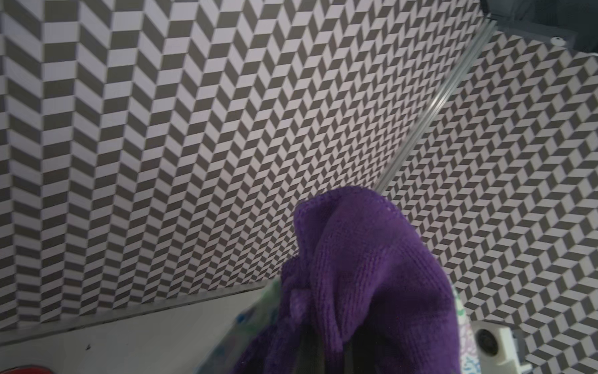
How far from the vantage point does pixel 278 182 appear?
549mm

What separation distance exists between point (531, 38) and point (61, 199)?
1015 millimetres

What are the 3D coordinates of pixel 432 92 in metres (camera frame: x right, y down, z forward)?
(0.395, -0.261, 0.648)

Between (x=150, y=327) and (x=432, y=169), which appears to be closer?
(x=150, y=327)

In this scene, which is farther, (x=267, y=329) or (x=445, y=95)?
(x=445, y=95)

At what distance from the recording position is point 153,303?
22.23 inches

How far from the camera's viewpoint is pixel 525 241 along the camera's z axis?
0.54 metres

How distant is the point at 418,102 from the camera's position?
2.106 feet

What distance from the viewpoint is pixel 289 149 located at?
0.51 metres

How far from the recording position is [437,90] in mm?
654

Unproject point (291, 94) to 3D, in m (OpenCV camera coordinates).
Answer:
(-0.013, -0.163, 0.428)

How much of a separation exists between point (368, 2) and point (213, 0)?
26.1cm

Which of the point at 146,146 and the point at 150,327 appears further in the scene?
the point at 150,327

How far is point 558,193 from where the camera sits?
0.49m

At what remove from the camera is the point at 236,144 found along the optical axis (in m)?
0.43

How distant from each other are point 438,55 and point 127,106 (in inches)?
26.75

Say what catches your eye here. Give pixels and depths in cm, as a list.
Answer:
- cloth [360, 277]: 7.3 cm

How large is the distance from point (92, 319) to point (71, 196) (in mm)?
294
